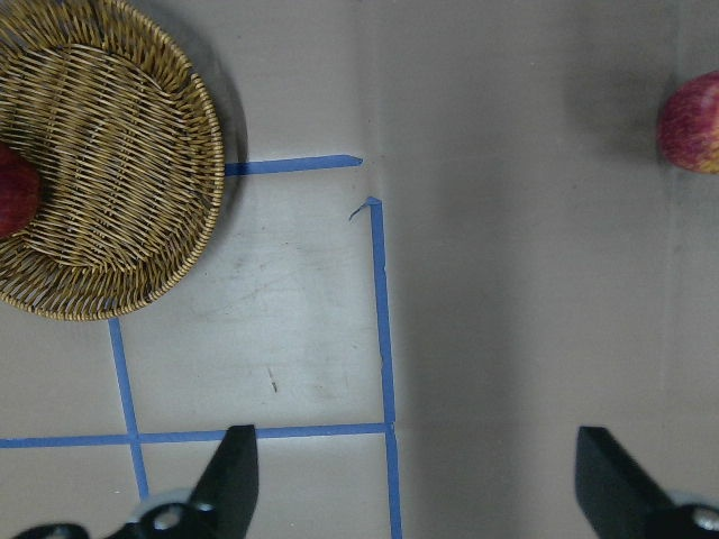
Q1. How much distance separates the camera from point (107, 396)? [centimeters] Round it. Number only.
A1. 46

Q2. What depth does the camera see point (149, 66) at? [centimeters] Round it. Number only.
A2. 39

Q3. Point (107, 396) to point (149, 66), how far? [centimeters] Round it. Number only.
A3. 29

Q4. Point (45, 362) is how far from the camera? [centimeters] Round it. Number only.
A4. 46

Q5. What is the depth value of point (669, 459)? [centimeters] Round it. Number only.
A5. 46

